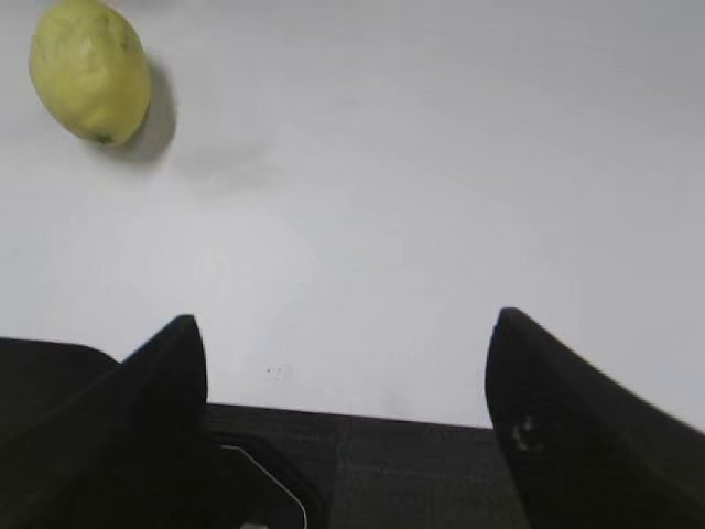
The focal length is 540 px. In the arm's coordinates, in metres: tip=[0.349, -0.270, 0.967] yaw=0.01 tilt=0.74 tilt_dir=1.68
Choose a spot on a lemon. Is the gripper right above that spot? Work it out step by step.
Lemon: pixel (91, 72)
Spot straight below the gripper: (376, 393)
Offset right in the image ~ -0.156 m
Offset up in the image ~ 0.178 m
Image right, in the arm's axes = (cos(yaw), sin(yaw)) = (cos(0.01), sin(0.01)) = (1.000, 0.010)
Image up, in the arm's axes = (-sin(yaw), cos(yaw)) = (-0.010, 1.000)
Move = offset right * image right + offset up * image up = -0.156 * (1.000, 0.010) + 0.178 * (-0.010, 1.000) = (-0.158, 0.176) m
New position = tip + move = (0.349, -0.270) + (-0.158, 0.176) = (0.191, -0.094) m
Length of the move = sqrt((-0.158)**2 + 0.176**2) = 0.237 m
Lined up (within 0.02 m)? 0.237 >= 0.02, so no
